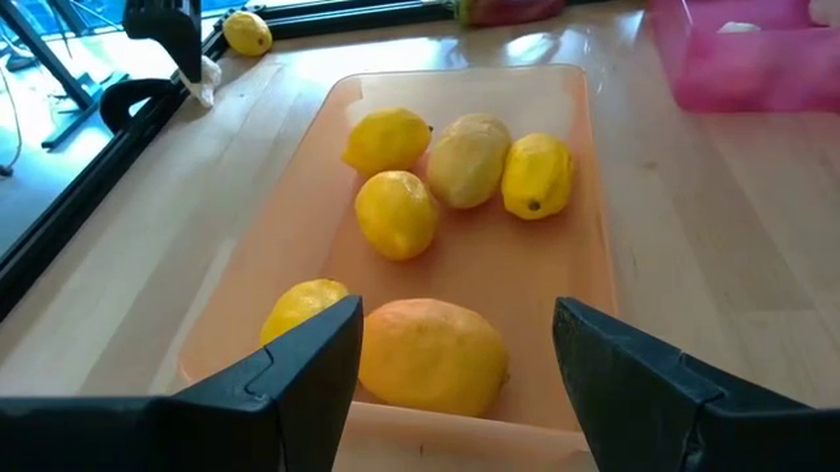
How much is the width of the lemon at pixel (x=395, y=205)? around 48 mm
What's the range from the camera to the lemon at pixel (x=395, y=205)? around 255 mm
